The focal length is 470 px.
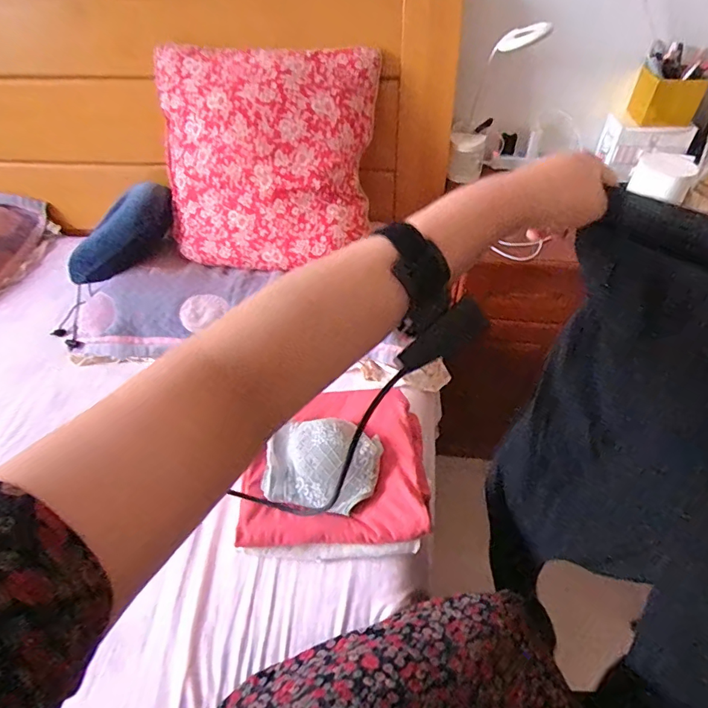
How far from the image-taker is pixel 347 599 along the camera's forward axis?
65.9cm

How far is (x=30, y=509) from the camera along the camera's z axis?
0.19 metres

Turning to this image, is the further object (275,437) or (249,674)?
(275,437)

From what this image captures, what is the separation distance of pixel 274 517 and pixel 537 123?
3.446 feet

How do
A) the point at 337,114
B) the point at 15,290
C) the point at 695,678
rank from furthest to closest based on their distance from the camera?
the point at 15,290 > the point at 337,114 > the point at 695,678

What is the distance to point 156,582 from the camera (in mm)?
649

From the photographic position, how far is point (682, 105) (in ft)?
3.21

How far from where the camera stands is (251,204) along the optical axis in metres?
0.95

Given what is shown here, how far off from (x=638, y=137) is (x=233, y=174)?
2.888 ft

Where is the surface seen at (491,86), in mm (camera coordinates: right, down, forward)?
(306, -597, 1044)

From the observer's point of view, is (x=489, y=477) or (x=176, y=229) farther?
(x=176, y=229)

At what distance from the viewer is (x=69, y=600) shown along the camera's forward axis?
194 mm

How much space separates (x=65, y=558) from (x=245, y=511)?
1.709ft

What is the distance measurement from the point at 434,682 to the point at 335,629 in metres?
0.16

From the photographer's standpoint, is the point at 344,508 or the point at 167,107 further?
the point at 167,107

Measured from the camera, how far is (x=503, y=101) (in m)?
1.07

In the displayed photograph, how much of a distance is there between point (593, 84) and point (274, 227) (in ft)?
2.69

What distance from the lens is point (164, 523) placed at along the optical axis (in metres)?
0.27

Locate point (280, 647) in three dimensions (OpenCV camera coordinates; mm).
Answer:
(-99, 396, 630)

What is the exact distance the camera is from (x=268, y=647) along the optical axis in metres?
0.63

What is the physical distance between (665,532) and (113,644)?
71.6 cm

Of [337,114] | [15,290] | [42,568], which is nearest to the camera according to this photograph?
[42,568]

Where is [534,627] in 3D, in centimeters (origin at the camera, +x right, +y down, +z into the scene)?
(24.2, 36.8, 62.9)
